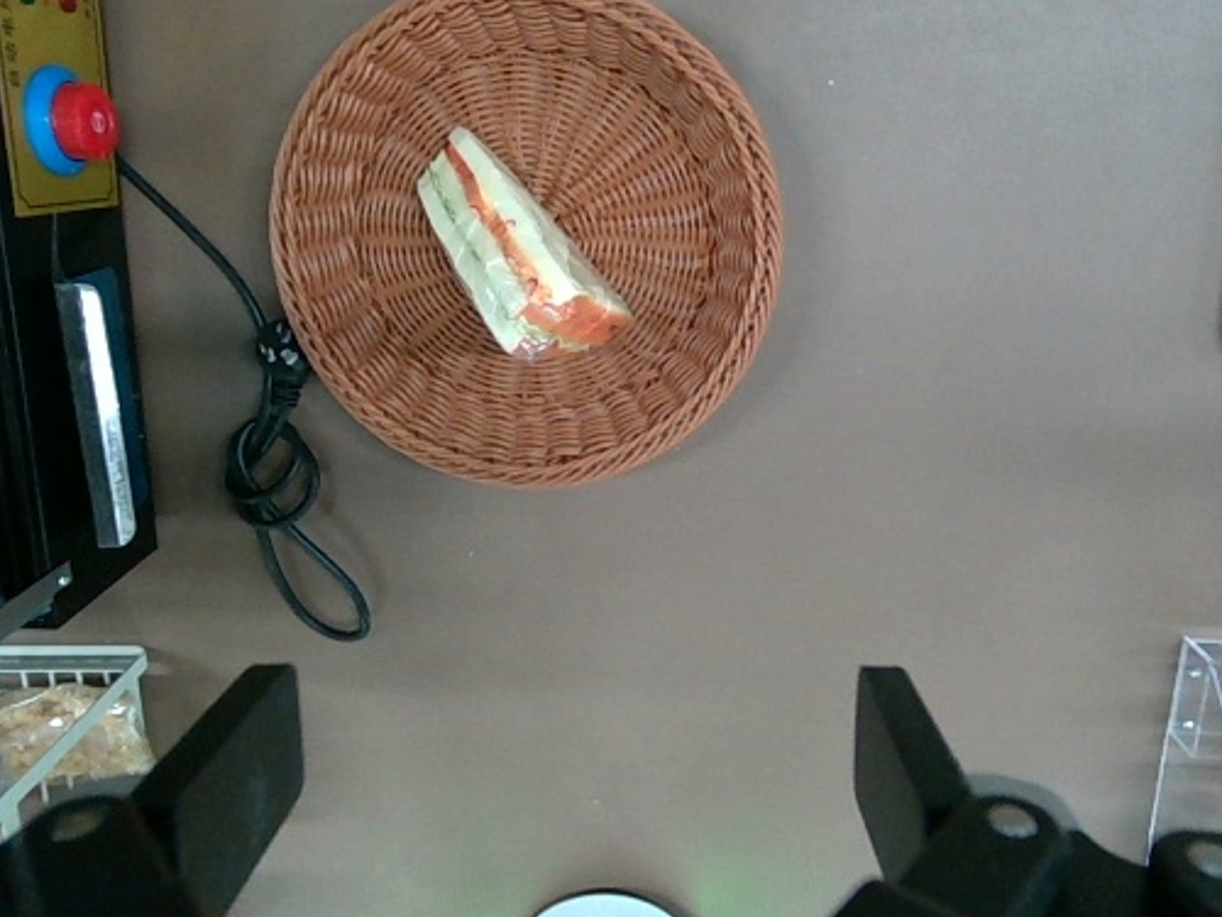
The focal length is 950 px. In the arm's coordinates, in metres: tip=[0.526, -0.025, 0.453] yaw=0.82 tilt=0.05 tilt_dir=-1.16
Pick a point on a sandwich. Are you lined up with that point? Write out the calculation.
Sandwich: pixel (543, 301)
Where the gripper would land: (646, 312)
Offset right in the image ≈ -0.048 m
Offset up in the image ≈ 0.022 m
Image right, in the arm's axes = (cos(yaw), sin(yaw)) = (cos(0.82), sin(0.82)) = (0.682, 0.731)
Image up, in the arm's axes = (-sin(yaw), cos(yaw)) = (-0.731, 0.682)
Move = offset right · image right + offset up · image up = -0.048 · (0.682, 0.731) + 0.022 · (-0.731, 0.682) = (-0.049, -0.020) m
New position = tip + move = (0.526, -0.025) + (-0.049, -0.020) = (0.477, -0.045) m
Length of the move = √((-0.049)² + (-0.020)²) = 0.053 m
Lined up (within 0.02 m)? 0.053 ≥ 0.02, so no
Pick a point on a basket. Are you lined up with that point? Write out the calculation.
Basket: pixel (619, 121)
Where the gripper would land: (646, 312)
Offset right in the image ≈ -0.014 m
Offset up in the image ≈ 0.114 m
Image right, in the arm's axes = (cos(yaw), sin(yaw)) = (cos(0.82), sin(0.82)) = (0.682, 0.731)
Image up, in the arm's axes = (-sin(yaw), cos(yaw)) = (-0.731, 0.682)
Move = offset right · image right + offset up · image up = -0.014 · (0.682, 0.731) + 0.114 · (-0.731, 0.682) = (-0.093, 0.068) m
New position = tip + move = (0.526, -0.025) + (-0.093, 0.068) = (0.433, 0.043) m
Length of the move = √((-0.093)² + 0.068²) = 0.115 m
Lined up (within 0.02 m)? 0.115 ≥ 0.02, so no
